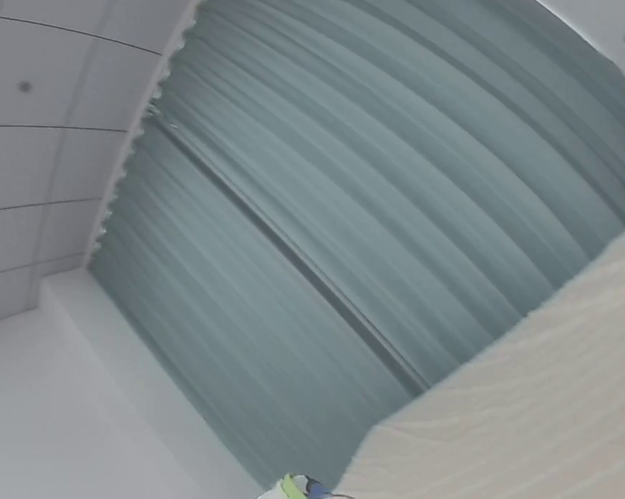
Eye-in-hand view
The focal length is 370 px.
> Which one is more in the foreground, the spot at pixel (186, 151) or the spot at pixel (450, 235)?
I'd say the spot at pixel (450, 235).
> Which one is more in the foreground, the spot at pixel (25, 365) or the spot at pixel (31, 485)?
I'd say the spot at pixel (31, 485).
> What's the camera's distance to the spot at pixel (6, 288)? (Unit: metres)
Around 2.4 m.
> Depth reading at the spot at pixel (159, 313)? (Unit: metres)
Approximately 2.7 m.
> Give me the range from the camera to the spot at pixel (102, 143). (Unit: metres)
It's about 2.4 m away.
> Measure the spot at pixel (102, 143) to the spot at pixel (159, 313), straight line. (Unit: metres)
~1.3 m
